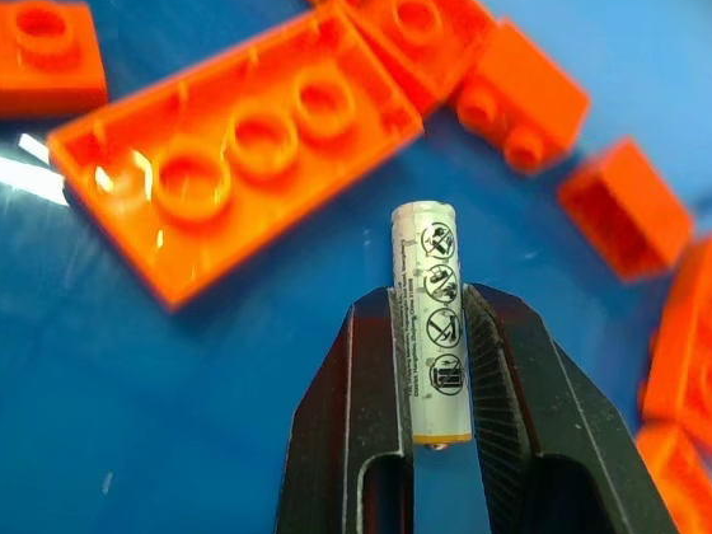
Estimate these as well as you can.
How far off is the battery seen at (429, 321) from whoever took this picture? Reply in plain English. From the lens, the battery seen at (429, 321) is about 9.9cm away.
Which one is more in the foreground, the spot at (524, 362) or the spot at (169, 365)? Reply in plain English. In the comparison between the spot at (524, 362) and the spot at (169, 365), the closer to the camera is the spot at (524, 362).
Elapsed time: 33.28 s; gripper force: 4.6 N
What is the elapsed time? 33.28 s
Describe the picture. Dark gripper jaws are around a small white battery over a blue surface, with orange toy bricks scattered nearby.
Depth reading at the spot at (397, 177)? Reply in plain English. The spot at (397, 177) has a depth from the camera of 12.7cm.
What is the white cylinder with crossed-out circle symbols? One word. Battery
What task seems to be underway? A gripper seems to be picking up or holding a small object between its jaws.
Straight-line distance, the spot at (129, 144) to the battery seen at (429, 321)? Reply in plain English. The spot at (129, 144) and the battery seen at (429, 321) are 6.7cm apart.
